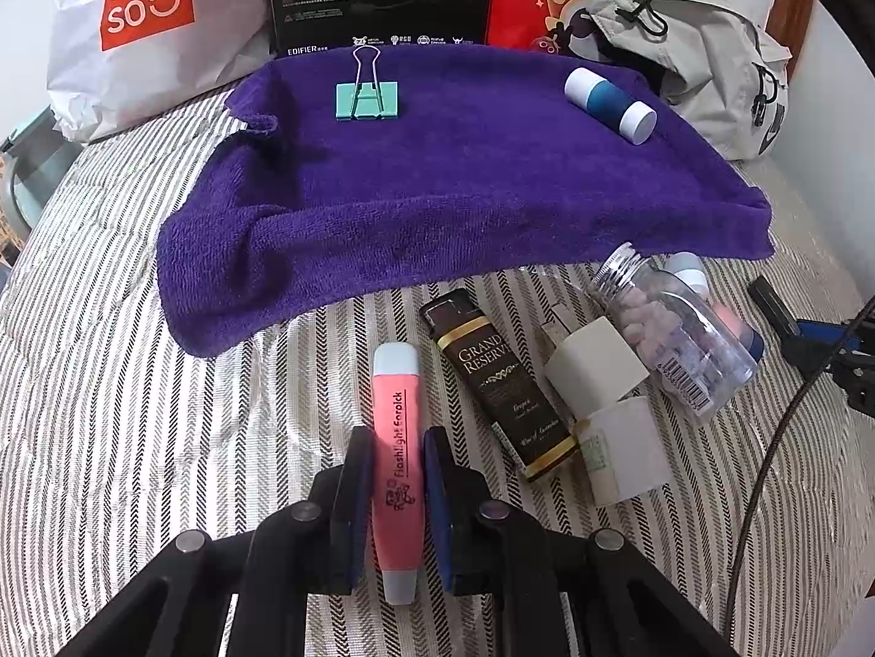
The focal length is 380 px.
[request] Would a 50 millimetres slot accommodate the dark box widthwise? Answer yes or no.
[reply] Yes.
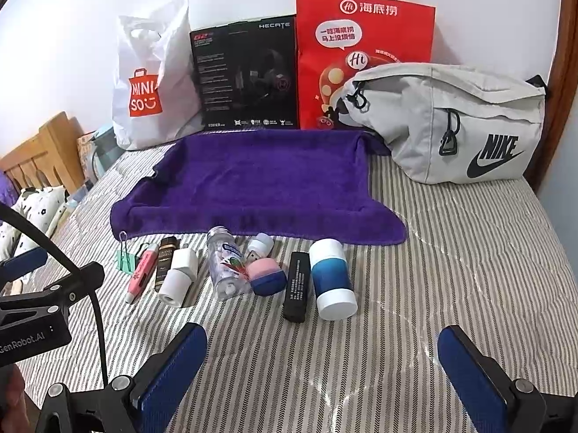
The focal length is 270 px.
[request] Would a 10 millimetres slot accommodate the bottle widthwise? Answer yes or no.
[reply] No.
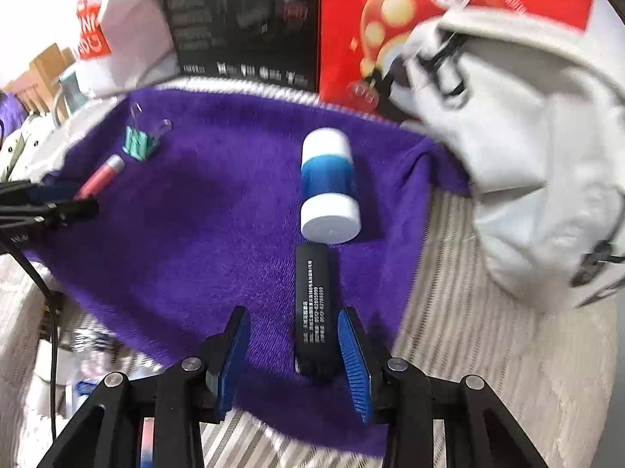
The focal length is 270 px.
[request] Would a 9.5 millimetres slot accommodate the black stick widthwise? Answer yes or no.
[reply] No.
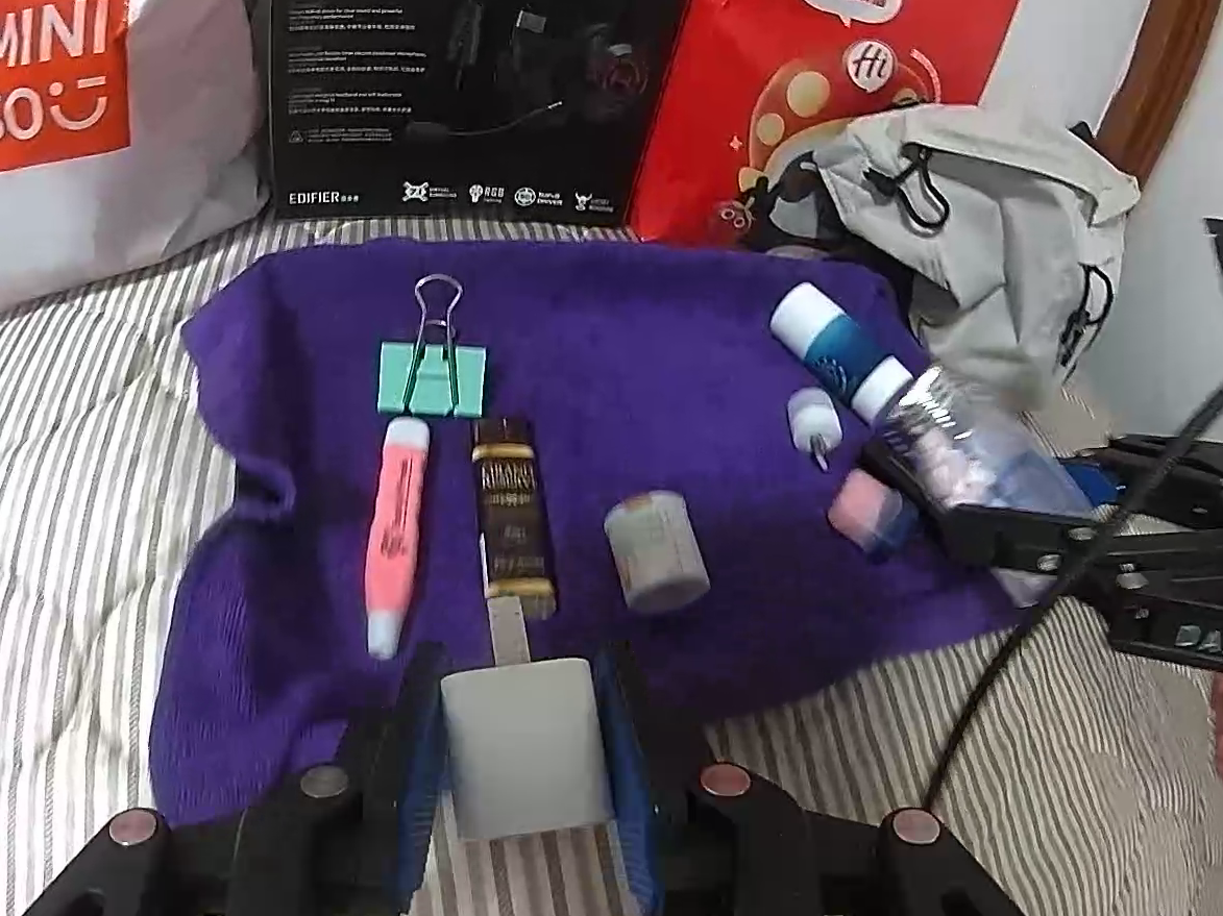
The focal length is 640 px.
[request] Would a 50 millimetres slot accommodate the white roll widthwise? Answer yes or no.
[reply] Yes.
